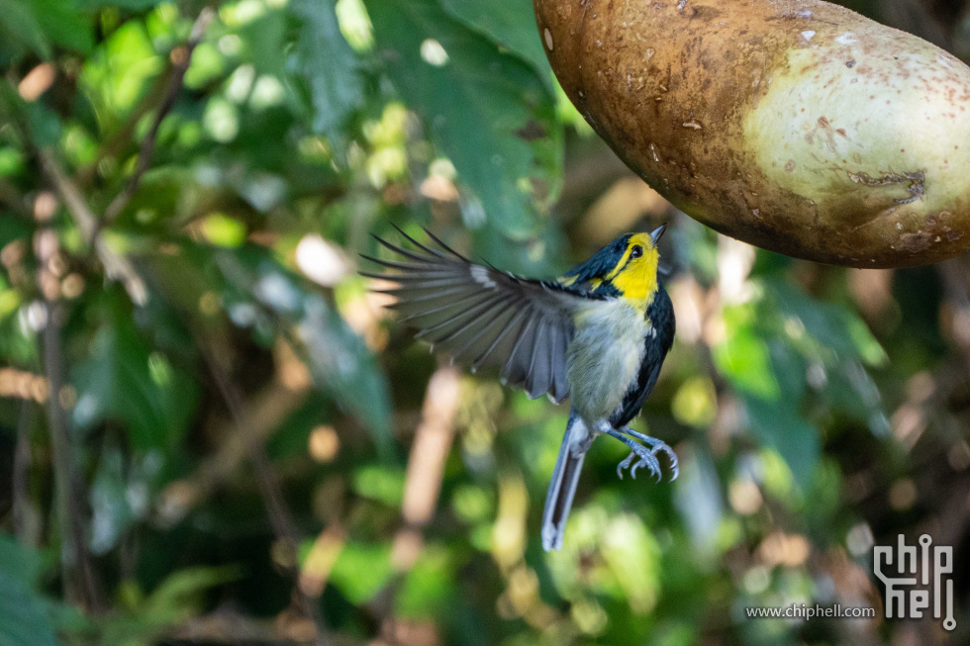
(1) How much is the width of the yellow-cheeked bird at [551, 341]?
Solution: 12.8 cm
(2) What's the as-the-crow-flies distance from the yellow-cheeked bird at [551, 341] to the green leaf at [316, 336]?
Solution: 19.9 cm
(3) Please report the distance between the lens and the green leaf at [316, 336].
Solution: 77.3 cm
